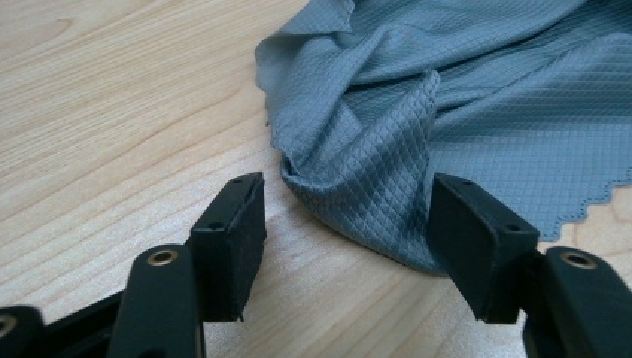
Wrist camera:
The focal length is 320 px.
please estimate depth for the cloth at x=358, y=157 86 millimetres.
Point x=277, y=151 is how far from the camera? 126 millimetres.
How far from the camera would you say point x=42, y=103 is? 138 millimetres.
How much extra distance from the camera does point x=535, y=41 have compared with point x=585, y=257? 94 millimetres.
